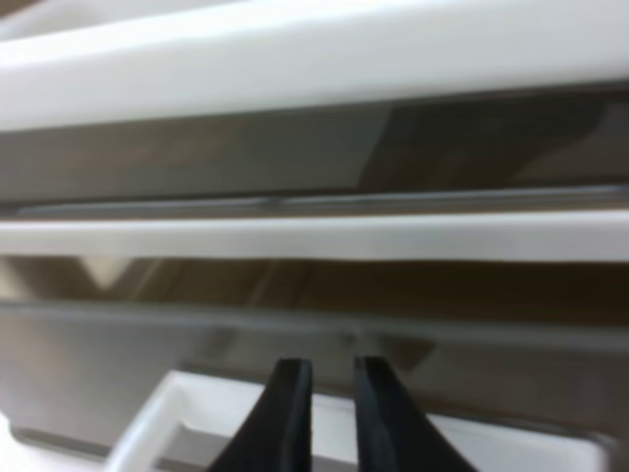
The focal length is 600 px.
The camera sees the spot at pixel (293, 365) at a depth of 4.4 inches.
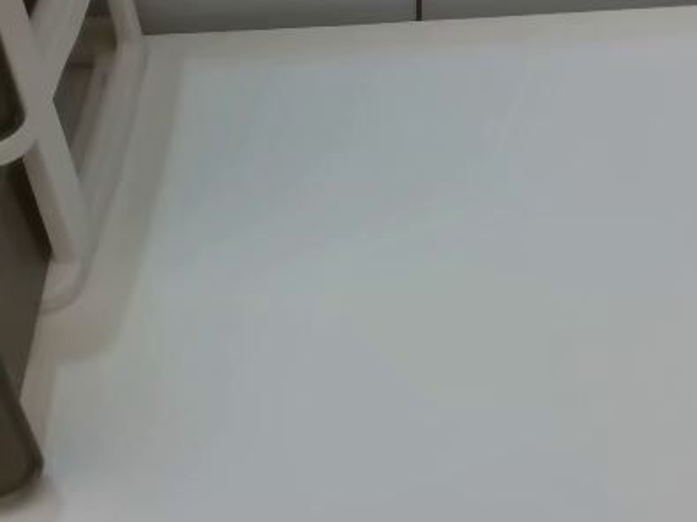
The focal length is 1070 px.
The camera sees the spot at pixel (382, 283) at a depth of 20.1 inches.
